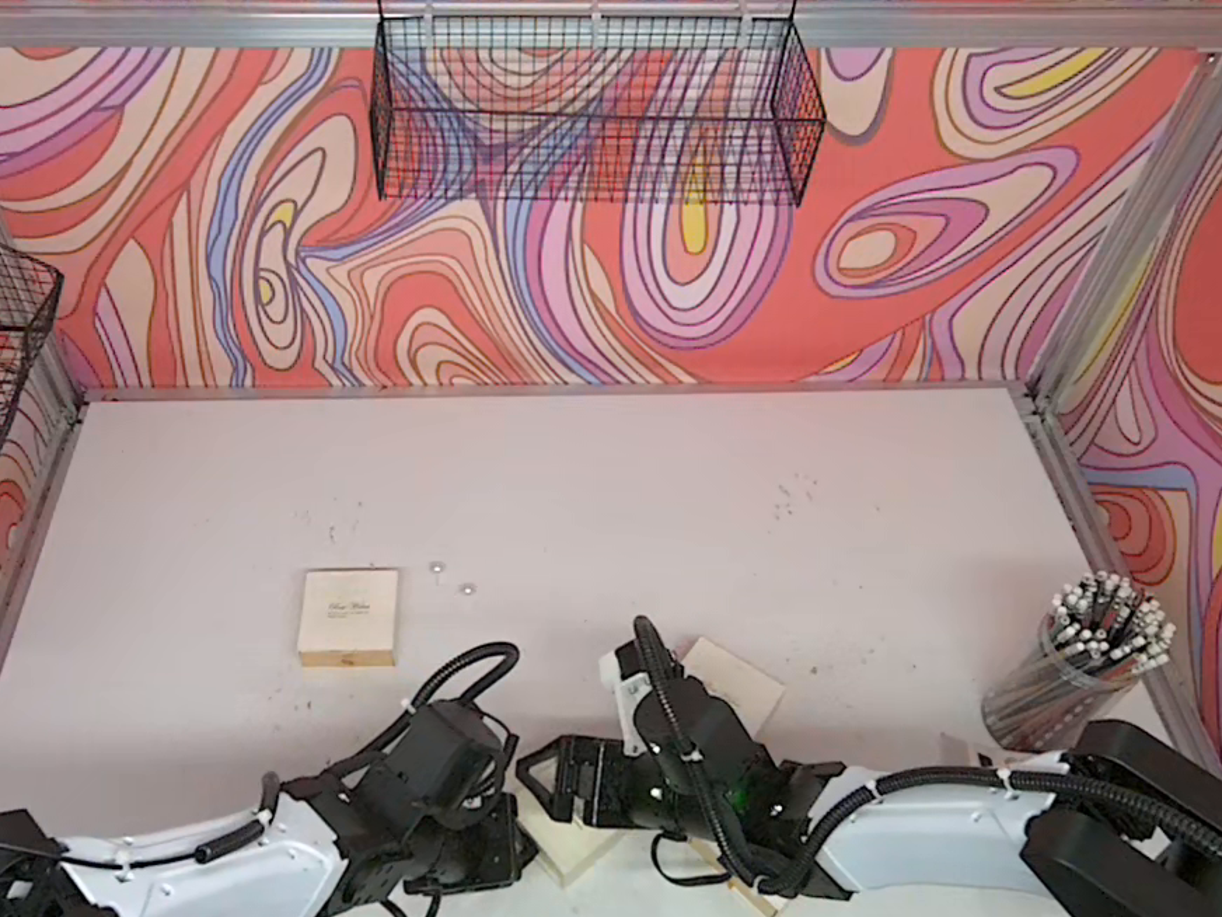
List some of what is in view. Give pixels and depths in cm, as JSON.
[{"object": "cream drawer jewelry box", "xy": [346, 617], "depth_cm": 98.8}]
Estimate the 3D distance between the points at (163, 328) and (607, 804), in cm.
75.4
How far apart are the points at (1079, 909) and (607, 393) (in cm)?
84.9
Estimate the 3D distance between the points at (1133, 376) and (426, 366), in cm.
78.5
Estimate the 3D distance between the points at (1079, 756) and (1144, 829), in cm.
5.5
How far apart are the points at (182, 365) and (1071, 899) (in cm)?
105.2
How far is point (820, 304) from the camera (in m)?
1.176
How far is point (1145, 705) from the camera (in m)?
0.971
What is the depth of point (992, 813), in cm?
52.4
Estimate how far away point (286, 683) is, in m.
0.991
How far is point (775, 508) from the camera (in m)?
1.116
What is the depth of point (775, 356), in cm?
124.3
